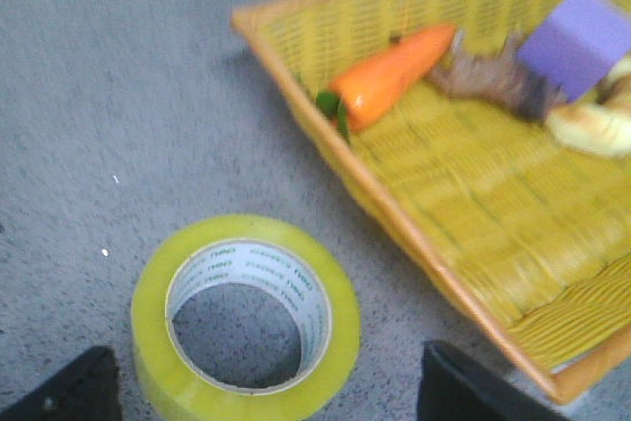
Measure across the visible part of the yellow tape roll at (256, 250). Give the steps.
Actual span ≈ 10.9 cm
Edges: (171, 236), (308, 417)
Apparent span = √((308 − 171)² + (417 − 236)²) = 227 px
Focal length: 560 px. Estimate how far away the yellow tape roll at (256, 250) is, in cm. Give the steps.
Depth = focal length × actual span ÷ apparent span = 560 × 10.9 ÷ 227 = 26.9 cm
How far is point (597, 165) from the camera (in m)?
0.426
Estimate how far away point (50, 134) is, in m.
0.347
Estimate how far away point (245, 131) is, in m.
0.380
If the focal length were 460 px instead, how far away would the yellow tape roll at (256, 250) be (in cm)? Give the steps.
Depth = focal length × actual span ÷ apparent span = 460 × 10.9 ÷ 227 = 22.1 cm
